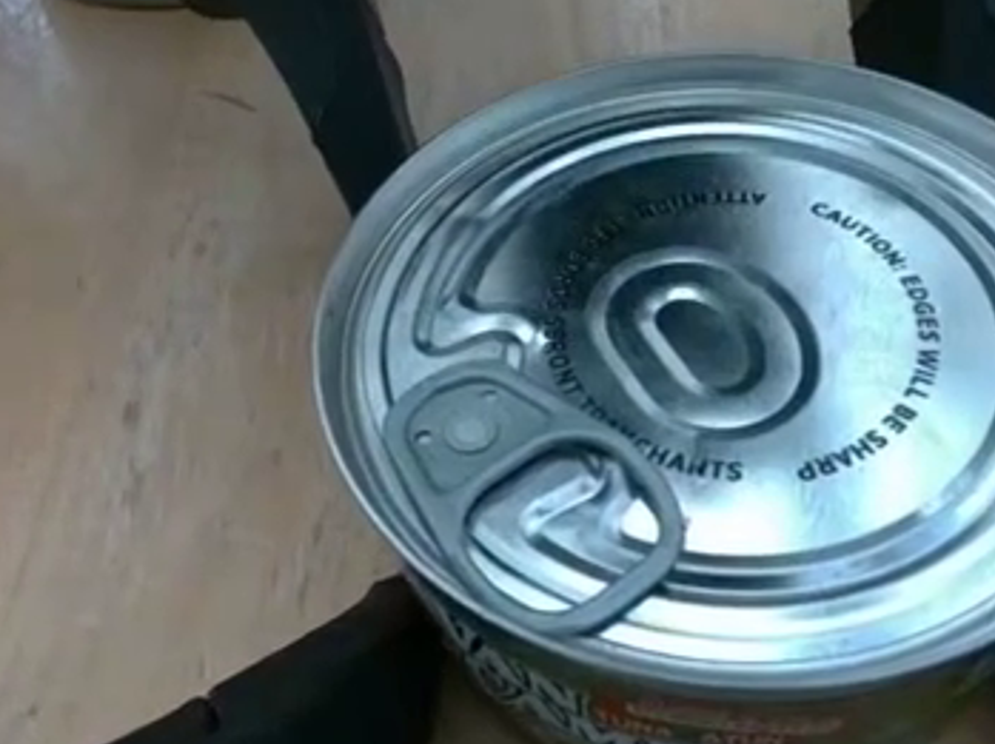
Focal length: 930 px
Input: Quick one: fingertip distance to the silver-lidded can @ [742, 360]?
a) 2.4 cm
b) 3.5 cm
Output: b
